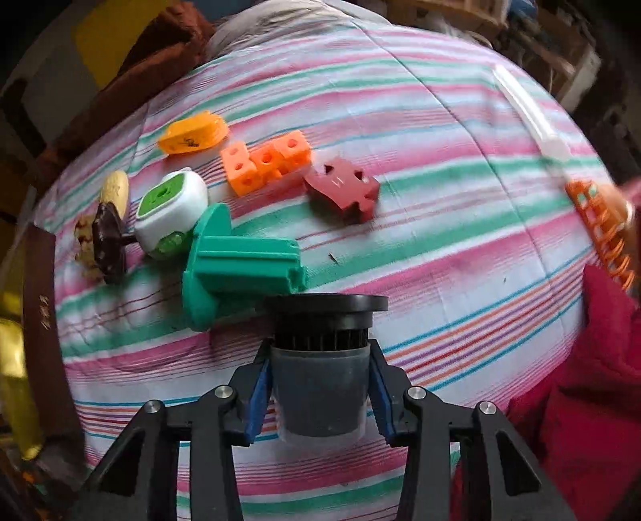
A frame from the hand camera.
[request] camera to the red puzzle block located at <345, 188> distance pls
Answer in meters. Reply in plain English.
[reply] The range from the camera to the red puzzle block located at <345, 188> is 0.143 m.
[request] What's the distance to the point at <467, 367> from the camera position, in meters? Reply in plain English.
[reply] In camera coordinates, the point at <467, 367> has a depth of 0.121 m.
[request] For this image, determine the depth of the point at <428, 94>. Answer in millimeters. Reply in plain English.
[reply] In camera coordinates, the point at <428, 94> has a depth of 180 mm.
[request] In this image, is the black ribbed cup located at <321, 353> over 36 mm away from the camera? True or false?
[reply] True.
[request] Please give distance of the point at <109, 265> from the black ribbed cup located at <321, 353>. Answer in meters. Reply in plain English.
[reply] Taking depth into account, the point at <109, 265> and the black ribbed cup located at <321, 353> are 0.161 m apart.
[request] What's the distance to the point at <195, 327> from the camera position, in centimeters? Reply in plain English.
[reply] The point at <195, 327> lies at roughly 12.3 cm from the camera.
